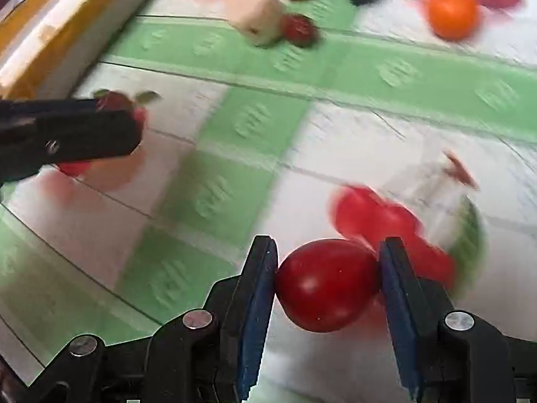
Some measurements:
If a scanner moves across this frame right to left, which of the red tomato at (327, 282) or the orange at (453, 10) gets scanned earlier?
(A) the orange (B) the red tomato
A
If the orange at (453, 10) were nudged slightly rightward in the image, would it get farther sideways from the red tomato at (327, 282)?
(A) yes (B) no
A
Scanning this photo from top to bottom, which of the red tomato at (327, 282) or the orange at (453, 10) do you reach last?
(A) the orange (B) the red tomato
B
